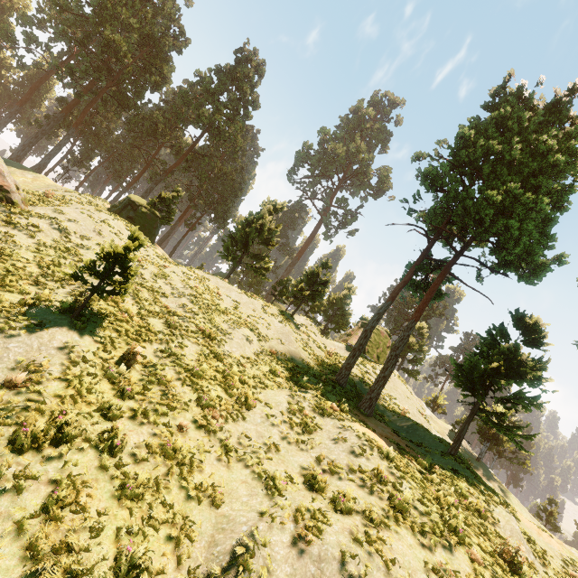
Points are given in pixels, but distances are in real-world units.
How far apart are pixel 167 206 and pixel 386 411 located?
87.8 feet

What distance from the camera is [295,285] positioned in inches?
1396

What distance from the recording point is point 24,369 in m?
7.62

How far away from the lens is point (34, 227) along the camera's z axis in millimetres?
14992

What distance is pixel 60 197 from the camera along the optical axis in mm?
23344

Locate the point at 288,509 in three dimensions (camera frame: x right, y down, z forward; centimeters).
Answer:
(-1, 520, 680)

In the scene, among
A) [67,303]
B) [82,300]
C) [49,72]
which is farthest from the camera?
[49,72]

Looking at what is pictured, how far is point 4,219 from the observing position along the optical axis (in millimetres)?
13859

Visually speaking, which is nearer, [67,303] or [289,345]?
[67,303]

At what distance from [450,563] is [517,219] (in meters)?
15.6

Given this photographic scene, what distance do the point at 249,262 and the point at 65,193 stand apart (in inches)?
1397

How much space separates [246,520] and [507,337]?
16.6 m

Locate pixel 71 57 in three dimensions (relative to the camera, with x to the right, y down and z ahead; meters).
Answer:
(-36.71, -39.15, 48.84)

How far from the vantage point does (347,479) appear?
8312 millimetres

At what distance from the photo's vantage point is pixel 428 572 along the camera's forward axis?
20.4 feet

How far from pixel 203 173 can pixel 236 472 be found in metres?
44.9

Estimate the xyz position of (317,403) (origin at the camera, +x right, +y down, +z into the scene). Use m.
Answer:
(1.22, 4.88, 12.35)

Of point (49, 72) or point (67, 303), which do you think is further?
point (49, 72)

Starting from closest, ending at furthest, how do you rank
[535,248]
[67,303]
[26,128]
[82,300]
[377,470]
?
[377,470], [67,303], [82,300], [535,248], [26,128]

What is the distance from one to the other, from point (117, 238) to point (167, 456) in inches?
674

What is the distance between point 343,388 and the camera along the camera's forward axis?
17.5m

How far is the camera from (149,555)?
209 inches

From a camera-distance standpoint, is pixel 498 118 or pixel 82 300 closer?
pixel 82 300
